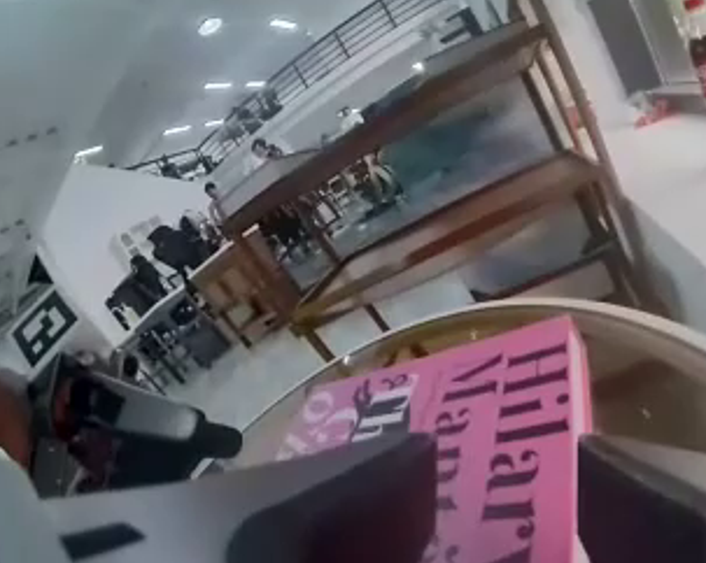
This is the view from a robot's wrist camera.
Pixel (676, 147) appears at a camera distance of 17 in.
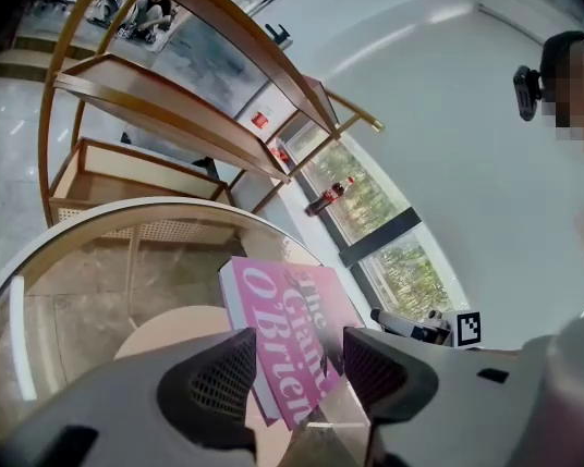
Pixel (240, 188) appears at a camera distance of 29 in.
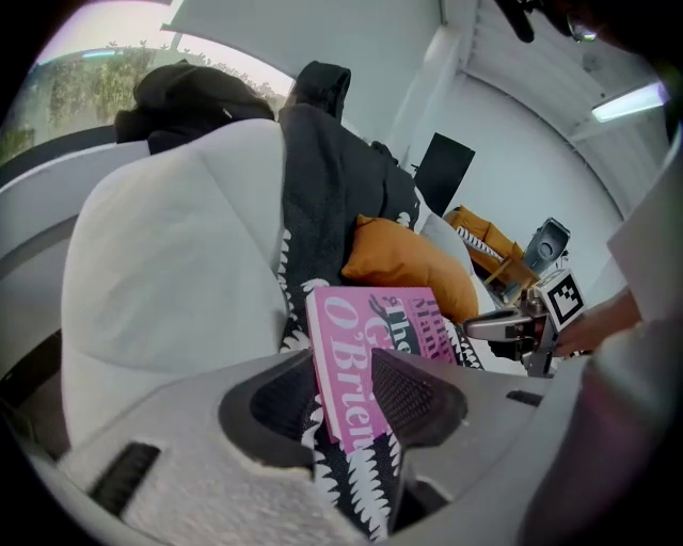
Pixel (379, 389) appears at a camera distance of 3 in.
